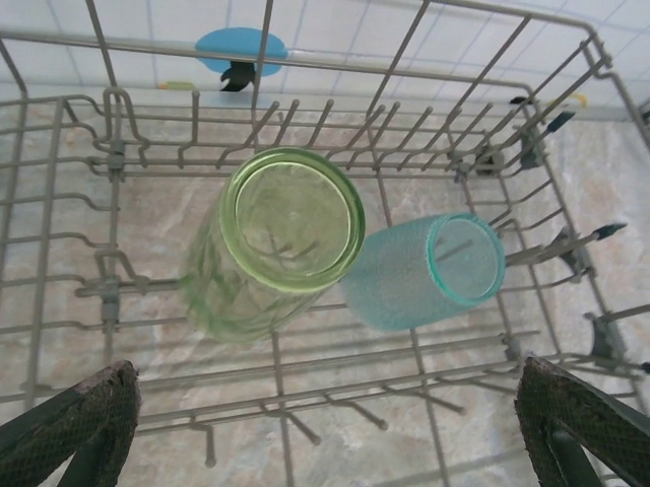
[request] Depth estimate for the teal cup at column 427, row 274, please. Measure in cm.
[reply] 21.9 centimetres, roughly.
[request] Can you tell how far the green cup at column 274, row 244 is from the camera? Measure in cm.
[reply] Depth: 15.7 centimetres.
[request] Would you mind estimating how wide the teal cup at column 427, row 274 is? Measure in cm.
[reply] About 6.4 centimetres across.
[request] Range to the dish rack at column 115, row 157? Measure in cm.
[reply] Depth: 29.9 centimetres.
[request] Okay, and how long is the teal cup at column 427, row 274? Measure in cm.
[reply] I'd say 11.1 centimetres.
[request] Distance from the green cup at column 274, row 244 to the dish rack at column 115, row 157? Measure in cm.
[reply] I get 20.9 centimetres.
